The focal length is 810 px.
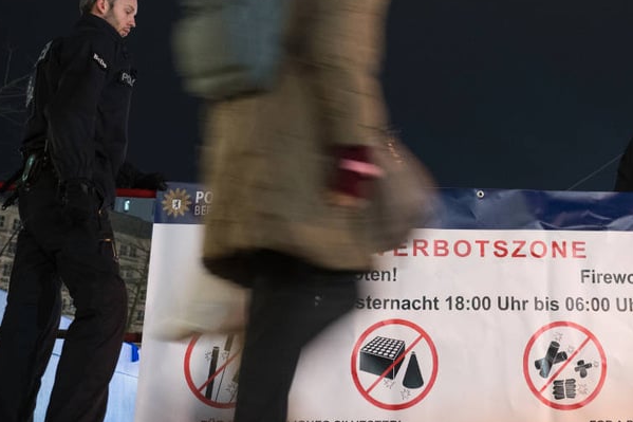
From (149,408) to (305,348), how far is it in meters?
2.02

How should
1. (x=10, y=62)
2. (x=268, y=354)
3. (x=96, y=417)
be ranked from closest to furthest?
(x=268, y=354)
(x=96, y=417)
(x=10, y=62)

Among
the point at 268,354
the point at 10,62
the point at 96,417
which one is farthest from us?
the point at 10,62

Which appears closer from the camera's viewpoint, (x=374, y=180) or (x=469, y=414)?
(x=374, y=180)

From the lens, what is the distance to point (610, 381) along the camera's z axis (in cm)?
387

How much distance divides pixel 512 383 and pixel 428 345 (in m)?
0.43

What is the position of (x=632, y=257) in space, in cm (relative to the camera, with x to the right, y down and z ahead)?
(158, 23, 404)

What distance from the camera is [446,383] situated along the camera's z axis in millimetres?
3865

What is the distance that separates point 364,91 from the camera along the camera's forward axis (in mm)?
2020

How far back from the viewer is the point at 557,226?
4.09m

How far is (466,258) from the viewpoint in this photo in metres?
4.03

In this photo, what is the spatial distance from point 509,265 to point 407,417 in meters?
0.89

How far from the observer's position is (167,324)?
2195mm

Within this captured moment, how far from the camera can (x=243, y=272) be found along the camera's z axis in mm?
2094

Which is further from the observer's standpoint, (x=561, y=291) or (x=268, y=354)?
(x=561, y=291)

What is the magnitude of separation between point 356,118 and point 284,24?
0.31m

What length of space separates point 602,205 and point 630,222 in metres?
0.16

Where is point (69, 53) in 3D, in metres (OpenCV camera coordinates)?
(-1.11, -0.71, 3.63)

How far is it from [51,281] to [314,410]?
4.43 ft

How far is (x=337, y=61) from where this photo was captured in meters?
2.01

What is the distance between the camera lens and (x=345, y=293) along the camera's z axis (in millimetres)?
2065

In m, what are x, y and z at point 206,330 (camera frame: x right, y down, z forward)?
(-0.29, 0.31, 2.16)

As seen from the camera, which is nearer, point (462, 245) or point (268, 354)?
point (268, 354)
